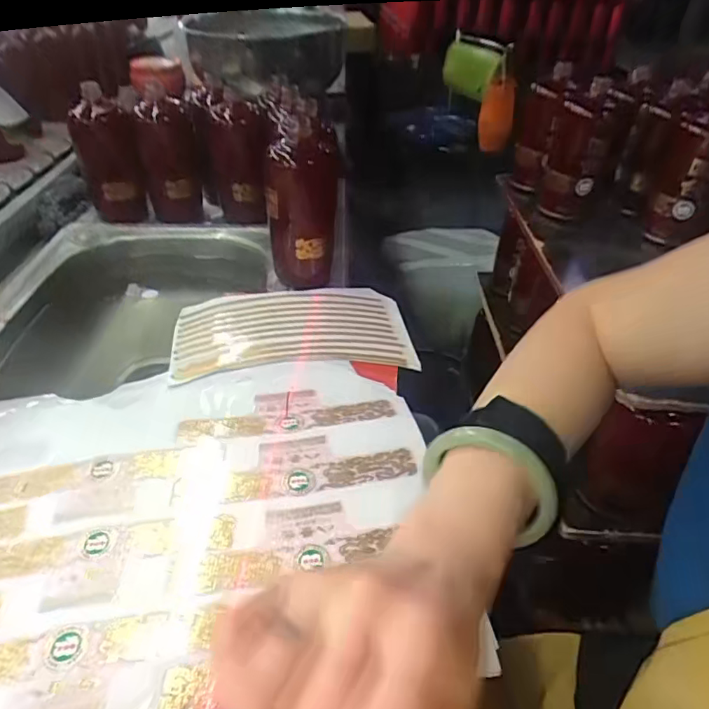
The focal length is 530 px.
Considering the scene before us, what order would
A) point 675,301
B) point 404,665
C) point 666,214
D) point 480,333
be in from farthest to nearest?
point 480,333, point 666,214, point 675,301, point 404,665

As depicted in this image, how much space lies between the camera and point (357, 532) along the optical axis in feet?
1.258

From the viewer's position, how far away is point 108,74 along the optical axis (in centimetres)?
120.7

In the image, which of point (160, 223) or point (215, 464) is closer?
point (215, 464)

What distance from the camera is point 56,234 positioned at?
0.793 meters

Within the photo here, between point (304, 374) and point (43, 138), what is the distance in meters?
0.857

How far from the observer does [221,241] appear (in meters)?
0.795

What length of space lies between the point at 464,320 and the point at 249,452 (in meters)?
0.962

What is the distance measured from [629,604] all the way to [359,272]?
2.614 feet

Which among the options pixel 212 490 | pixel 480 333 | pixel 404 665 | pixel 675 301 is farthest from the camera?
pixel 480 333

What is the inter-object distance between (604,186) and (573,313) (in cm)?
61.7

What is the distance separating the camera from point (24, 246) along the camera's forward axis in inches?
29.61

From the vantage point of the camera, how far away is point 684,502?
25.2cm

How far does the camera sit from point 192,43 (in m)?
0.993

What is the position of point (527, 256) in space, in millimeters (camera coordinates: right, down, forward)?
(281, -160, 864)

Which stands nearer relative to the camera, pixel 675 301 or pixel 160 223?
pixel 675 301

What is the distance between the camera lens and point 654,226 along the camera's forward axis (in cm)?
78.2

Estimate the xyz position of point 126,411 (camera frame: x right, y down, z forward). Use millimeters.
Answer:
(-206, 52, 481)

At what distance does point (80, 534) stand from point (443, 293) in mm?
1042

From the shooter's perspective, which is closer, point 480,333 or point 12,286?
point 12,286

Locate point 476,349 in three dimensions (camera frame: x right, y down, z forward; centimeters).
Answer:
(25.6, -1.0, 112.1)

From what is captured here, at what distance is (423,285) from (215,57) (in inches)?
25.41

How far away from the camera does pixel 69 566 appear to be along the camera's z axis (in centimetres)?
36.2
